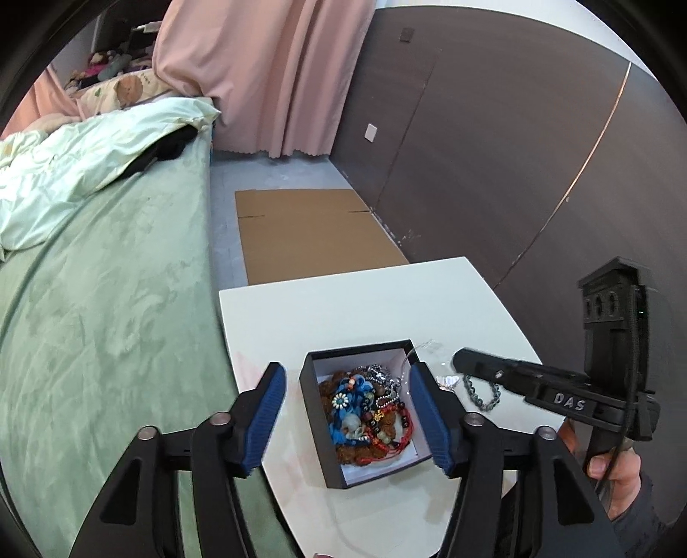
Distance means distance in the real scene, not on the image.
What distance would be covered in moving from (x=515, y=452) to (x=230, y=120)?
1.665 m

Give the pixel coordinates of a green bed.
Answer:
(99, 301)

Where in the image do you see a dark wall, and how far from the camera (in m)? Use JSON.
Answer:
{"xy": [494, 150], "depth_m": 0.672}

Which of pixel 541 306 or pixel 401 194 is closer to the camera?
pixel 541 306

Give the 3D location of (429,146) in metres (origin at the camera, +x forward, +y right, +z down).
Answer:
(0.920, 0.343, -0.625)

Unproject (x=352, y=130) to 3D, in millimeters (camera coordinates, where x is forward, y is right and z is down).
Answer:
(1372, 42, -1017)

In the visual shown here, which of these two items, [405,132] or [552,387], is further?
[405,132]

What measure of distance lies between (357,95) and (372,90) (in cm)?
15.9

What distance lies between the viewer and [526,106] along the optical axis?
0.506 metres

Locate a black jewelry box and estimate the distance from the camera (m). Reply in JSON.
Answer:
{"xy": [316, 412], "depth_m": 0.205}

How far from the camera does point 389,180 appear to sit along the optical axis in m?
1.195

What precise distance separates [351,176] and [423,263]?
4.112ft

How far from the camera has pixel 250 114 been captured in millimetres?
1173

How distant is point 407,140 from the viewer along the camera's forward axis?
101.6 centimetres

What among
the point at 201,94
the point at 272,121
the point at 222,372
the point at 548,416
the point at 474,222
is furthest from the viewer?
the point at 272,121

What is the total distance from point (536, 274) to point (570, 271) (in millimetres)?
118

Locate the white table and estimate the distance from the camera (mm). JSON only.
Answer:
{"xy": [344, 309], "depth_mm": 334}

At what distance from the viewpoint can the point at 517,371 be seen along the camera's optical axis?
0.146m

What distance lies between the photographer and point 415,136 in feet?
3.168

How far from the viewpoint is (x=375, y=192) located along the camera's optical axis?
1.313 m

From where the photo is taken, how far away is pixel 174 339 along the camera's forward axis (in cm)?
24.5
